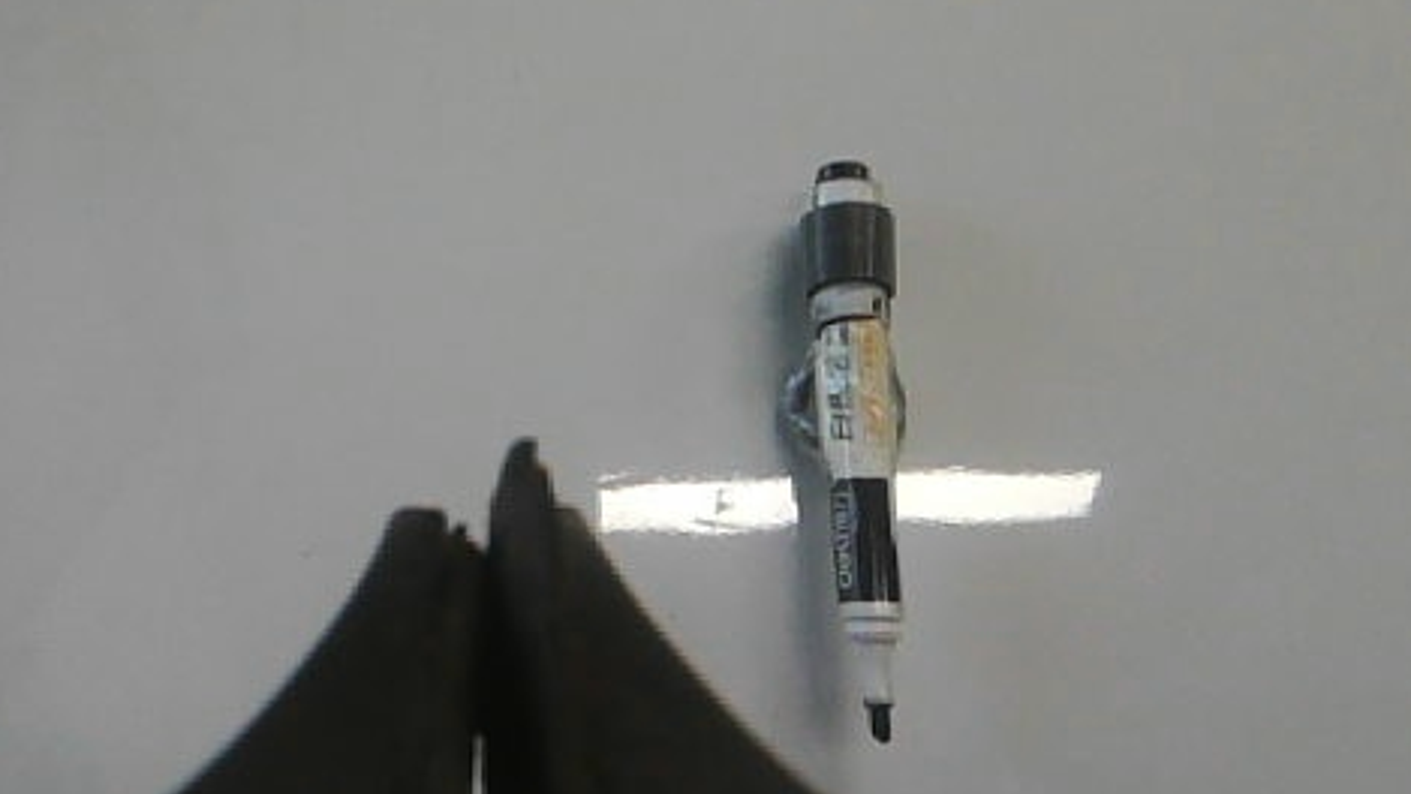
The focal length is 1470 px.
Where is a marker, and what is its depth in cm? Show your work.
Position in the image: (846, 224)
Edges: (843, 163), (876, 739)
Apparent span = √((876 - 843)² + (739 - 163)²) = 577 px
Real span ≈ 13.9 cm
Depth = focal length · real span / apparent span = 1470 · 13.9 / 577 = 35.4 cm
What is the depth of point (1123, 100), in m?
0.402
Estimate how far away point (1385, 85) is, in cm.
40.1
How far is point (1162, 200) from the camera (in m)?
0.395
